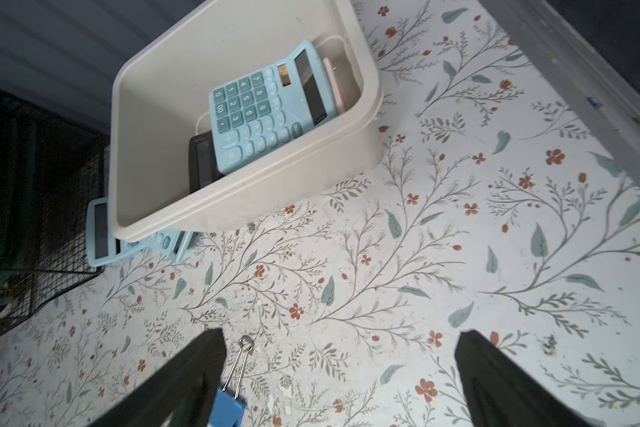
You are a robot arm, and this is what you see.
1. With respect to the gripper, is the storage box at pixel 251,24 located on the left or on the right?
Left.
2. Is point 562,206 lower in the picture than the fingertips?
No.
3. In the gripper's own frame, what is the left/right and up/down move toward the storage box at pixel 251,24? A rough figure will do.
Left: 11 cm and up: 13 cm.
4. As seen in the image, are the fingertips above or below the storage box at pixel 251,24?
Below.
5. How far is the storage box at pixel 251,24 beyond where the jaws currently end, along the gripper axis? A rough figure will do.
Around 28 cm.
